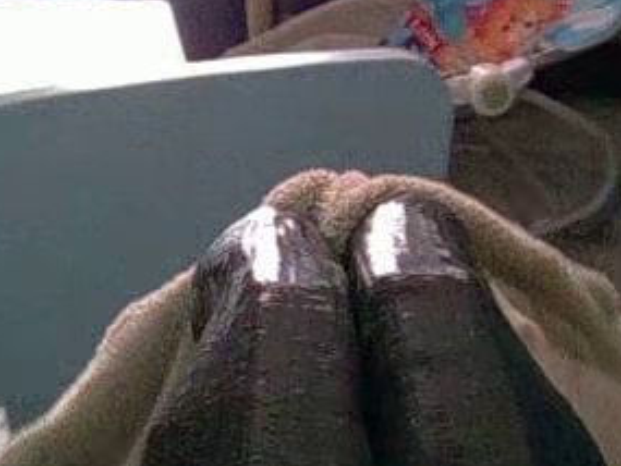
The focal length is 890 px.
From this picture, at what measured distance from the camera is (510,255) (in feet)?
0.381

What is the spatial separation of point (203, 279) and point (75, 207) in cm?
41.9

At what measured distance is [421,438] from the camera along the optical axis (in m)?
0.062

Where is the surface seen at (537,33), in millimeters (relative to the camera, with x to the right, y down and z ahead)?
(328, -289, 1286)

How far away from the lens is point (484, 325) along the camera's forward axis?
0.236 ft

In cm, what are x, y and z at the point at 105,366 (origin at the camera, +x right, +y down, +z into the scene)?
(-2.3, 1.5, 10.1)

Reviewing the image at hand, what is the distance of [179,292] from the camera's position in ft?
0.335

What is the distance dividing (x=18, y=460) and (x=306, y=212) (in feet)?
0.139

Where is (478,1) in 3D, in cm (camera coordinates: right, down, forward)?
(26.7, -36.8, 140.2)

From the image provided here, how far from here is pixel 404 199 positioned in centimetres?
9.6

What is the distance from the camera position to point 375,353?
0.232 feet

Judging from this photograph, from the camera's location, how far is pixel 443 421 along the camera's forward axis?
63mm

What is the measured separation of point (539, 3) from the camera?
52.33 inches

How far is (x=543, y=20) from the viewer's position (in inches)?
51.09

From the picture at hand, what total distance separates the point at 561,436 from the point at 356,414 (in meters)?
0.015
